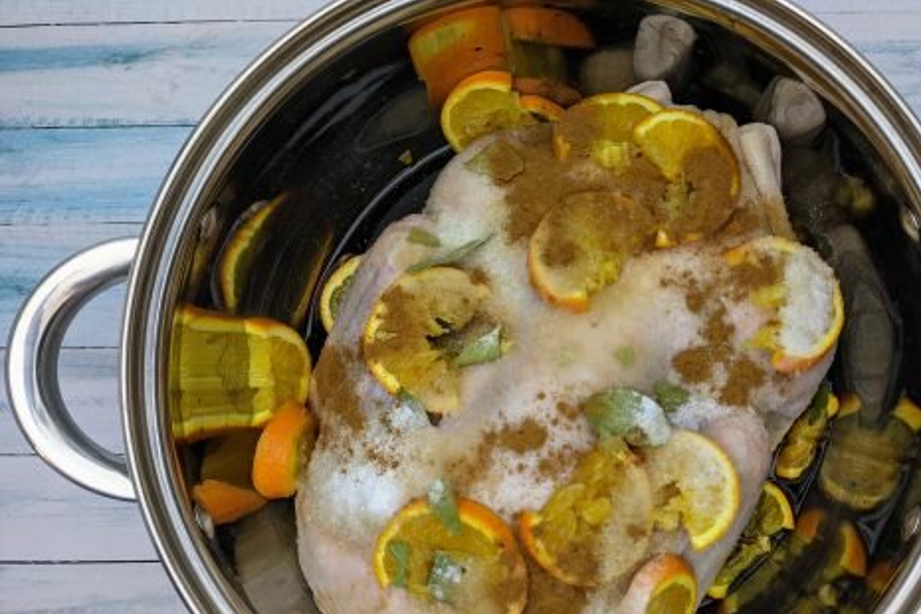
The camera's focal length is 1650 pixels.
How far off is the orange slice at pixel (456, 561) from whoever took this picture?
62.6 centimetres
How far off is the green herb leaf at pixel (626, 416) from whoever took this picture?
62.9 centimetres
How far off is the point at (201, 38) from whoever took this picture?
74.5 centimetres
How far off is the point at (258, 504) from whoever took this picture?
66.4 centimetres
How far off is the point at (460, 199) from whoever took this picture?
65.8 centimetres
